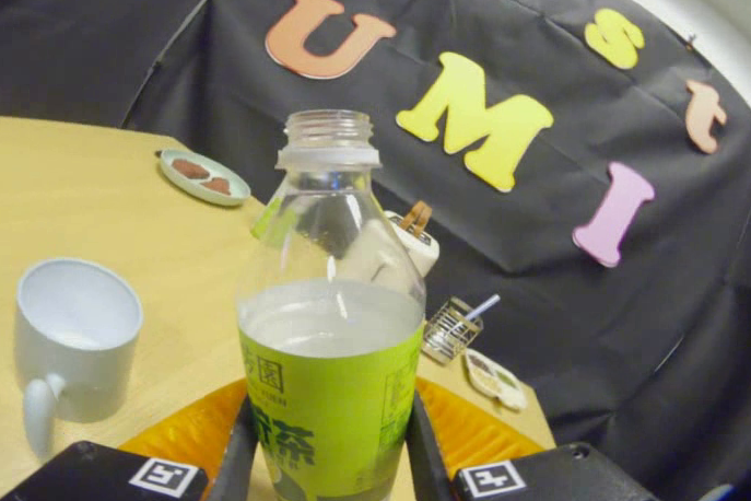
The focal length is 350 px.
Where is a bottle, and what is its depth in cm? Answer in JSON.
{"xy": [329, 302], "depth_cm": 9.9}
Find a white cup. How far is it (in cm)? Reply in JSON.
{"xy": [81, 379], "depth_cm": 14.1}
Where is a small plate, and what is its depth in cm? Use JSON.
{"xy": [192, 185], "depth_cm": 63.4}
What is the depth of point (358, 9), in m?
0.77
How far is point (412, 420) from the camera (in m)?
0.12
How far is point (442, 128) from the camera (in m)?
0.78
